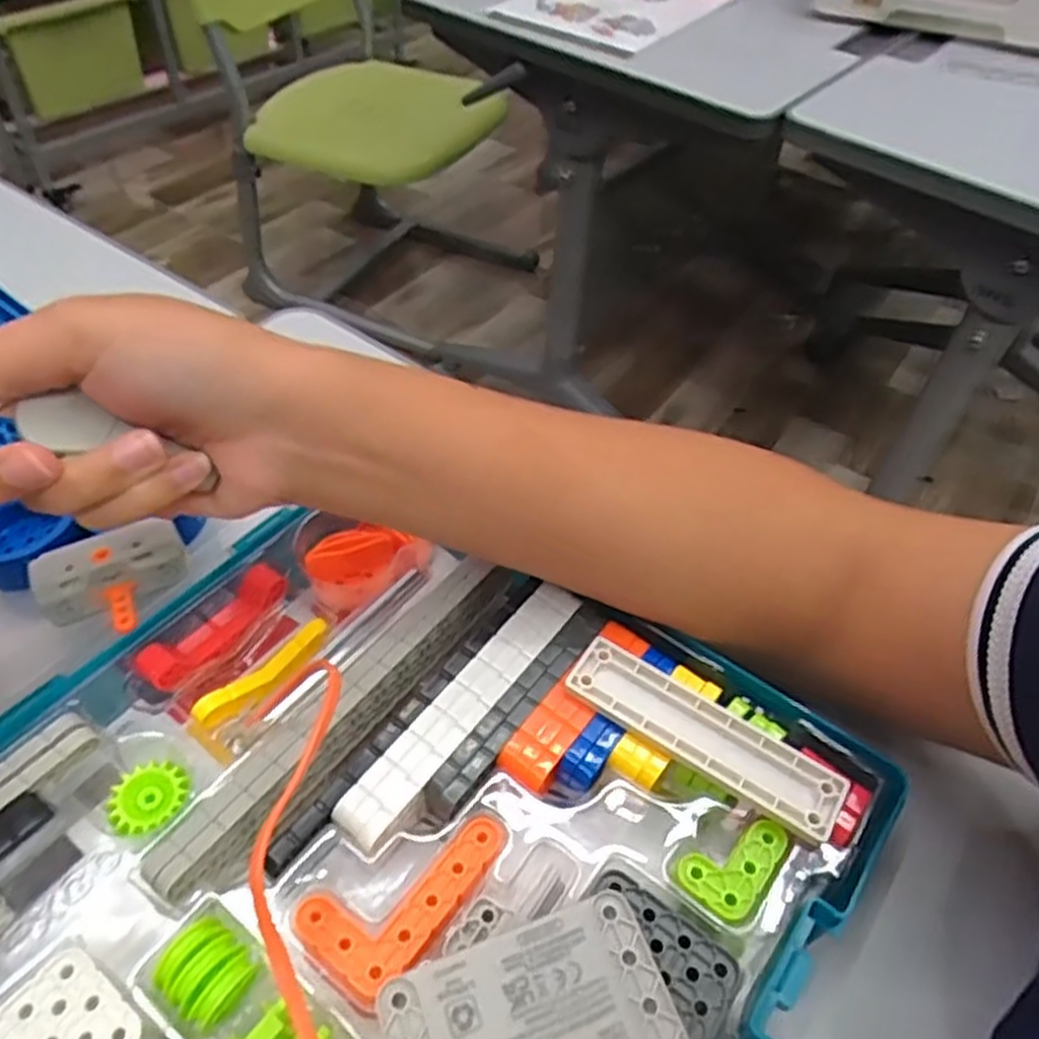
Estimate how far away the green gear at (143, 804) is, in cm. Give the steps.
Edges: (107, 799), (189, 798)
Real size ~ 2.8 cm
Size in pixels = sqrt((189 - 107)**2 + (799 - 798)**2) = 82 px
Focal length ~ 800 px
Distance from the camera = focal length * real size / size in pixels = 800 * 2.8 / 82 = 27.3 cm
